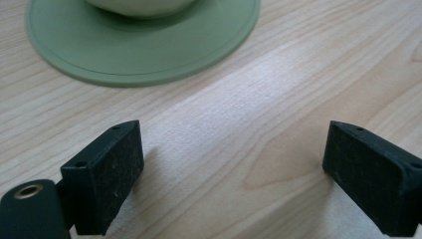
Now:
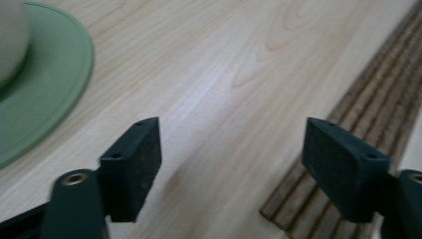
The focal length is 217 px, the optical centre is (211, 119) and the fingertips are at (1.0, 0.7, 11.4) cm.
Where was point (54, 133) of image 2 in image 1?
[224, 61]
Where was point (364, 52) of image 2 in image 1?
out of view
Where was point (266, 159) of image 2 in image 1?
out of view
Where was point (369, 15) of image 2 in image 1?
out of view
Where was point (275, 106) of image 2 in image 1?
out of view
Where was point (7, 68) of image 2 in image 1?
out of view
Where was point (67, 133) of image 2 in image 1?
[237, 63]
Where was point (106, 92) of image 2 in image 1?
[274, 35]
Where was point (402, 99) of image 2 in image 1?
out of view
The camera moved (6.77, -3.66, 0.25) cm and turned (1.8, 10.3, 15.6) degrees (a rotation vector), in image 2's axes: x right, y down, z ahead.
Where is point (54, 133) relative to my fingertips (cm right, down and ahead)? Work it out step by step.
Same point in image 1: (224, 61)
Lens distortion: small
With the camera's turn undone = (224, 61) rotated by (-1.8, -10.3, -15.6) degrees = (170, 71)
Disparity in x = 170 - 54 = 116 px
Pixels from centre = 170 - 211 = -41 px
Depth = (focal length * move right - pixels from centre * move ahead) / disparity = (217 * 6.77 - (-41) * 0.25) / 116 = (1469.09 - (-10.25)) / 116 = 1479.34 / 116 = 12.8 cm
Right of the camera = (x - centre x) * depth / focal length = (54 - 211) * 12.8 / 217 = -9.3 cm
Down from the camera = (y - centre y) * depth / focal length = (133 - 119) * 12.8 / 217 = 0.8 cm
From the fingertips = (right, down, depth) - fingertips = (-9.3, 0.8, 12.8) - (1.0, 0.7, 11.4) = (-10.3, 0.1, 1.4) cm
If I closed now, would that point be between the fingertips? no
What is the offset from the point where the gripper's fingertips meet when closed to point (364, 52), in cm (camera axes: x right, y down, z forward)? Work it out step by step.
Same point in image 1: out of view, so can't triangulate
Depth by eye ~ 16.5 cm
Right of the camera ~ 11.8 cm
Down from the camera ~ -5.2 cm
From the fingertips = (right, down, depth) - fingertips = (11.8, -5.2, 16.5) - (1.0, 0.7, 11.4) = (10.8, -5.9, 5.1) cm
If I closed now, would that point be between the fingertips? no
